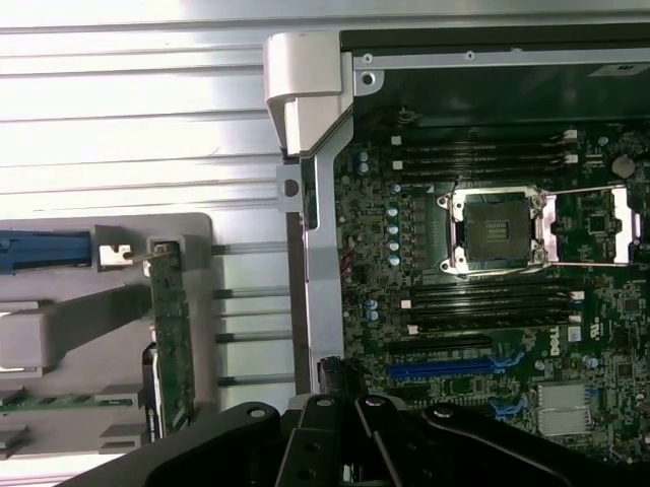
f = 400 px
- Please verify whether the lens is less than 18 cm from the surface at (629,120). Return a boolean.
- False
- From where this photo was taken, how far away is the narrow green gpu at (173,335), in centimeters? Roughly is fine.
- 30 cm.
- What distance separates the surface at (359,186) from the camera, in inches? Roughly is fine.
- 13 in.
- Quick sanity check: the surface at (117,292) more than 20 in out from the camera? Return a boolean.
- False
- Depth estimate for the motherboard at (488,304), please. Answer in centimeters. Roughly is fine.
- 35 cm.
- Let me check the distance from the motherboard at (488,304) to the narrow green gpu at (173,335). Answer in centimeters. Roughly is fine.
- 26 cm.
